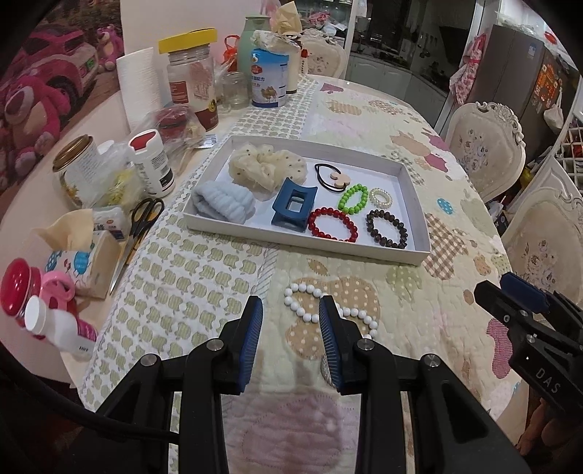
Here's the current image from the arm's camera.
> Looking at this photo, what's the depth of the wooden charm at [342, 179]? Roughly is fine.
0.36 metres
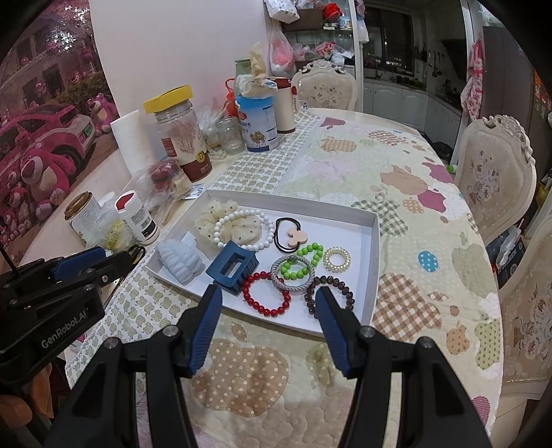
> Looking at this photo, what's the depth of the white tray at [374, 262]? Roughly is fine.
0.27 metres
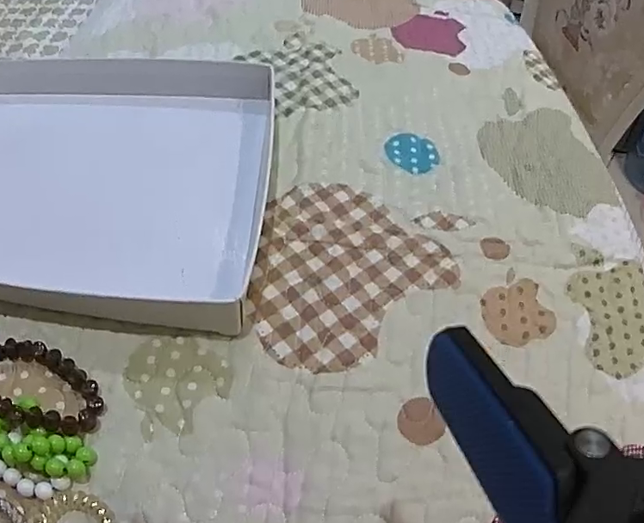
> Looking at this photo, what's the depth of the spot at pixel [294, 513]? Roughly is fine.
0.23 metres
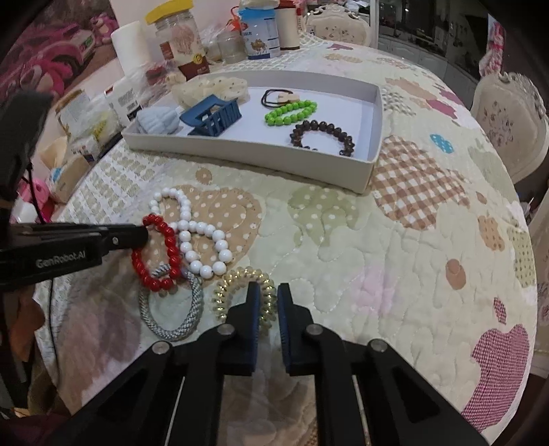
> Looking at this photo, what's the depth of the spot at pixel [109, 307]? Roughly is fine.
0.14 metres
